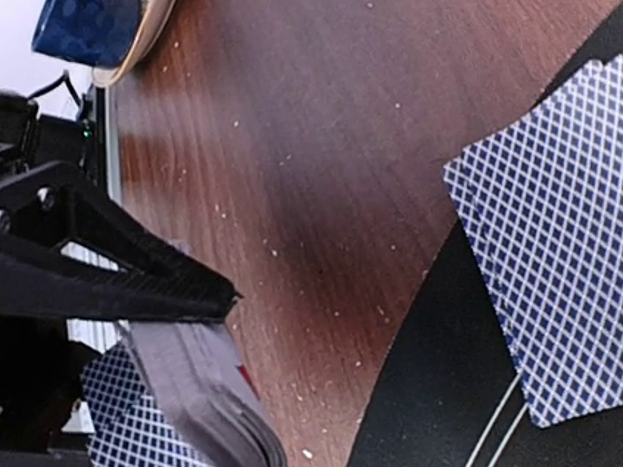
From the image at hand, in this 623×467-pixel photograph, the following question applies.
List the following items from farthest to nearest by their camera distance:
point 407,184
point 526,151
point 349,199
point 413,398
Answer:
point 349,199
point 407,184
point 413,398
point 526,151

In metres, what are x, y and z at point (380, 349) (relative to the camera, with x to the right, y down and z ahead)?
(0.025, 0.041, 0.175)

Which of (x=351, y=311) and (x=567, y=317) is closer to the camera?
(x=567, y=317)

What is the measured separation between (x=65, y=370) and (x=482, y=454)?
143 millimetres

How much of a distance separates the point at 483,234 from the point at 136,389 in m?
0.113

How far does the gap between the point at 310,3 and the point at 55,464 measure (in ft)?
0.760

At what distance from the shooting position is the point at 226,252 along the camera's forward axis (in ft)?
0.861

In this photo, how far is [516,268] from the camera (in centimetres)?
13.4

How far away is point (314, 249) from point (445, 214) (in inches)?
2.56

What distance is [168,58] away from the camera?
37.3 cm

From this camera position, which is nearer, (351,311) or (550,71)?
(550,71)

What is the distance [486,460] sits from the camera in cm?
13.3

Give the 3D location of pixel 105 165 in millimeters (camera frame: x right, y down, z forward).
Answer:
(-198, -67, 453)

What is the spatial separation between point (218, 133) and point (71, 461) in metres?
0.207

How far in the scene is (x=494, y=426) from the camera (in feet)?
0.438

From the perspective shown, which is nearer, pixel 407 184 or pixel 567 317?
pixel 567 317

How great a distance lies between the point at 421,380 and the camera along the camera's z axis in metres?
0.156

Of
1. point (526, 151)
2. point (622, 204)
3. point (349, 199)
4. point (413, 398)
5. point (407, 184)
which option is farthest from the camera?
point (349, 199)

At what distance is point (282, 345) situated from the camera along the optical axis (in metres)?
0.216

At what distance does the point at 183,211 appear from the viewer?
1.007ft

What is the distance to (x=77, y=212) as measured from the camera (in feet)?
0.462

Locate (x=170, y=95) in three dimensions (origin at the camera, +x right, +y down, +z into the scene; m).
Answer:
(-0.105, -0.104, 0.355)

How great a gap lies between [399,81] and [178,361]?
0.136 m
